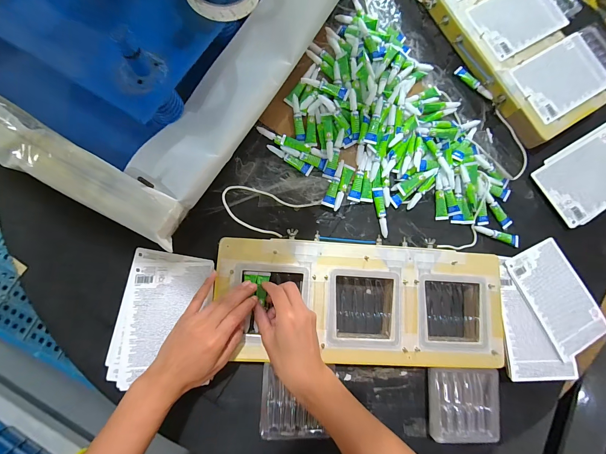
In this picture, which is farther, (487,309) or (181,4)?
(487,309)

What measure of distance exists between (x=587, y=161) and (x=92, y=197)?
0.766m

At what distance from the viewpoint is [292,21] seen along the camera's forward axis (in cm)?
40.9

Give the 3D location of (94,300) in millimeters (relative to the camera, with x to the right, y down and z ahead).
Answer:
(-305, 107, 418)

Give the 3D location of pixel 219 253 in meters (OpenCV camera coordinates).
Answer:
(-0.119, 0.038, 0.410)

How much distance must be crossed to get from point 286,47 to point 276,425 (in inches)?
21.29

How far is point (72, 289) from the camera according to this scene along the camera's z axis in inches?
16.46

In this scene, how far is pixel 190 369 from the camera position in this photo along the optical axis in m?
0.330

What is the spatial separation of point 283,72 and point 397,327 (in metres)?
0.410

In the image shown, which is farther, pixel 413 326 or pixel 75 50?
pixel 413 326

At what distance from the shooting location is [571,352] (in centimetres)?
44.6

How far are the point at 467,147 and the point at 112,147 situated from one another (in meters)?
0.543

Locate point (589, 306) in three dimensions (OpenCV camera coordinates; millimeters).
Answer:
(471, 132, 473)

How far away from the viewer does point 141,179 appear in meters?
0.341

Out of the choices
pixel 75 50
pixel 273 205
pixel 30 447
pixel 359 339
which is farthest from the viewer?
pixel 30 447

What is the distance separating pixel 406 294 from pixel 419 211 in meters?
0.147

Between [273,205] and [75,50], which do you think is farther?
[273,205]

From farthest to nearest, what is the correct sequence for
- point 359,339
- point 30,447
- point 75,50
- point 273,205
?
point 30,447 > point 273,205 > point 359,339 > point 75,50

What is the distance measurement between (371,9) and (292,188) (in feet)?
1.253

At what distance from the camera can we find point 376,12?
0.537 meters

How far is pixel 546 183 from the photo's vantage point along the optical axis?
501 millimetres

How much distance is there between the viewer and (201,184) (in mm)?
396

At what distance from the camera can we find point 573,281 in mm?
481
